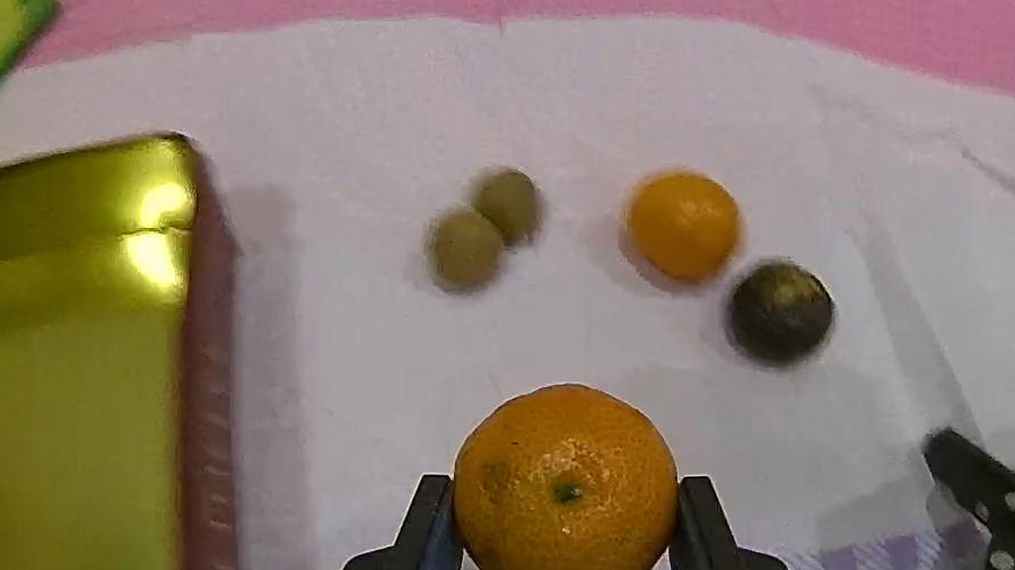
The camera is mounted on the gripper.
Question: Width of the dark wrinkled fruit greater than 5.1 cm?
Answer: No.

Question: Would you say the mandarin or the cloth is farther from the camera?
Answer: The cloth is the more distant one.

